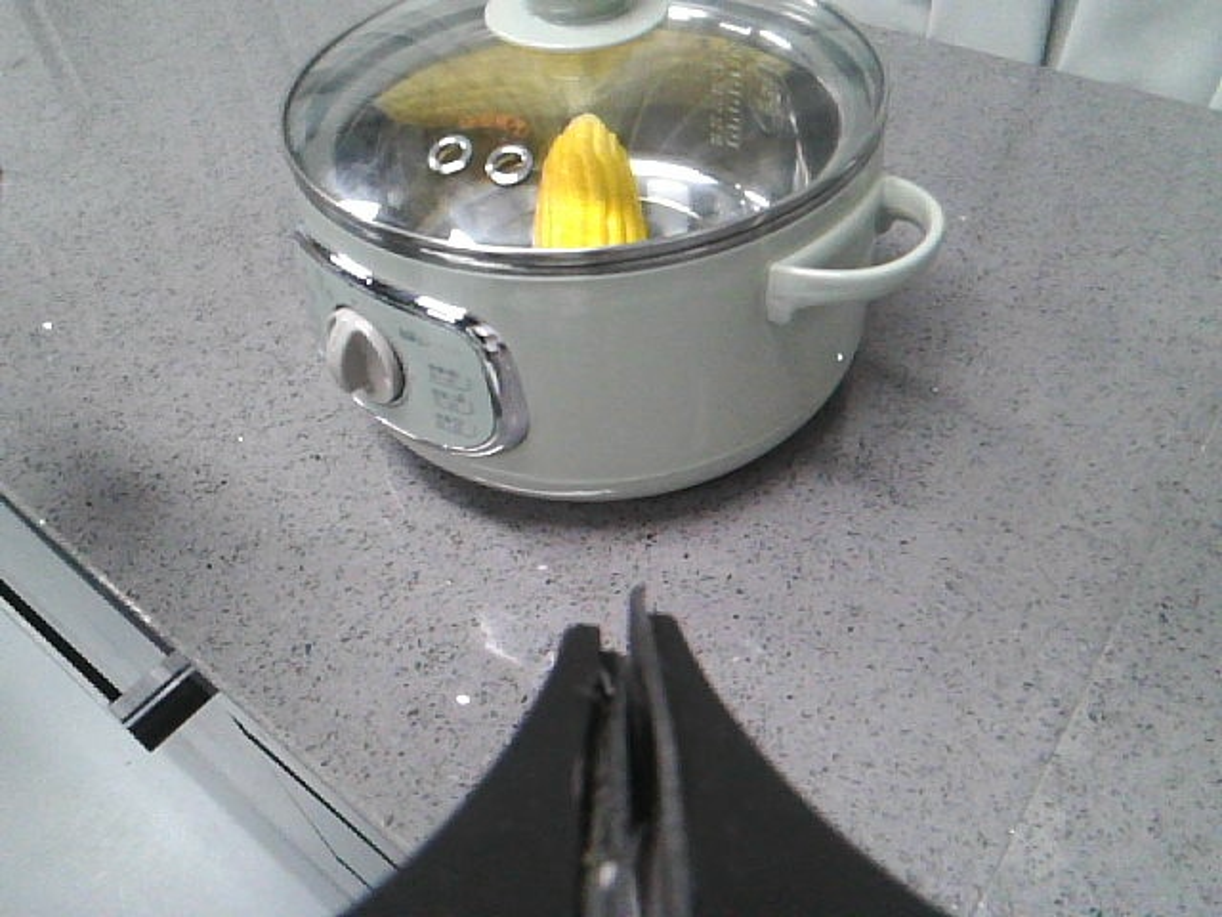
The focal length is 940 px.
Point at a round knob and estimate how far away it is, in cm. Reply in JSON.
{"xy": [363, 362], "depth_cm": 35.5}
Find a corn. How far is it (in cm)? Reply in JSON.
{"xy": [587, 209], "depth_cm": 39.9}
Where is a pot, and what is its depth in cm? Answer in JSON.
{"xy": [600, 371], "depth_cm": 32.7}
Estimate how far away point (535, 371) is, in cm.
32.7
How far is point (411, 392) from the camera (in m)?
0.349
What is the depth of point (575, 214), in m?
0.397
